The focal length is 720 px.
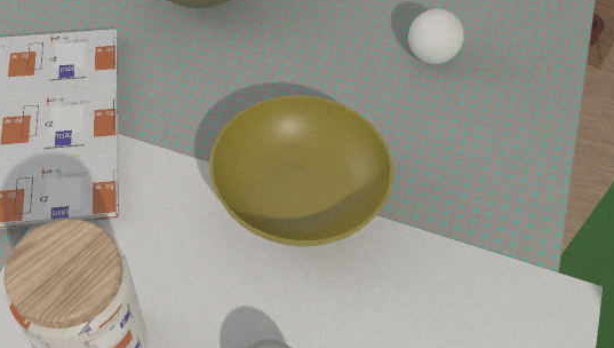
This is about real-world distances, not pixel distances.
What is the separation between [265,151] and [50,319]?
29.8 centimetres

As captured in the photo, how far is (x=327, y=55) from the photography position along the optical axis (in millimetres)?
787

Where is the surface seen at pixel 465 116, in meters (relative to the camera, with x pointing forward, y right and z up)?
(0.748, 0.161, 0.059)

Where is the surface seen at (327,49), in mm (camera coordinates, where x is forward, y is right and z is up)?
(792, 22, 135)

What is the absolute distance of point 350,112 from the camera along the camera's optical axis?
2.235 ft

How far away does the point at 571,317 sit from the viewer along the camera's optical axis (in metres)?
0.62

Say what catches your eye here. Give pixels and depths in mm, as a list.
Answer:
- bowl [301,169]: 687 mm
- book [31,133]: 684 mm

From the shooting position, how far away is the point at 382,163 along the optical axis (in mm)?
660

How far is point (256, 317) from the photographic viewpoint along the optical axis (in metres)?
0.60

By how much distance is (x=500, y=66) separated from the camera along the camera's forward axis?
793 millimetres

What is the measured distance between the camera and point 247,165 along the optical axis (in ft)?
2.23

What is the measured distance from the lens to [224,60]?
0.77 metres
